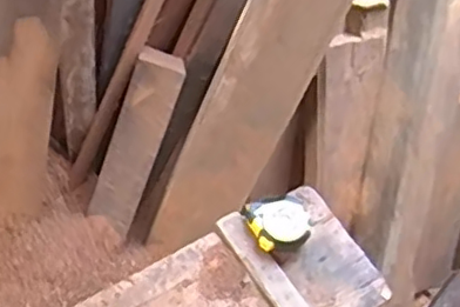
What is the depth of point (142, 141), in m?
1.169
